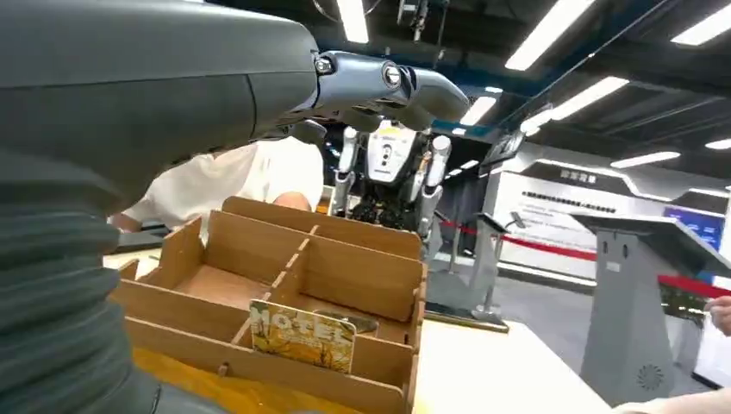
From the camera's viewpoint, the farther of the point at 445,66 and the gold card at 303,335 is the point at 445,66.
From the camera's viewpoint, the farther of the point at 427,216 and the point at 295,370 is the point at 427,216.
From the camera's viewpoint, the farther of the point at 269,216 and the point at 423,155 is the point at 423,155.
From the camera's viewpoint, the farther of the point at 426,191 and the point at 146,329 is the point at 426,191.
Measured point to point, the point at 427,216 and the point at 426,191 are 15cm apart.
Going straight from the point at 295,370 to the gold card at 303,335 covers 2cm.
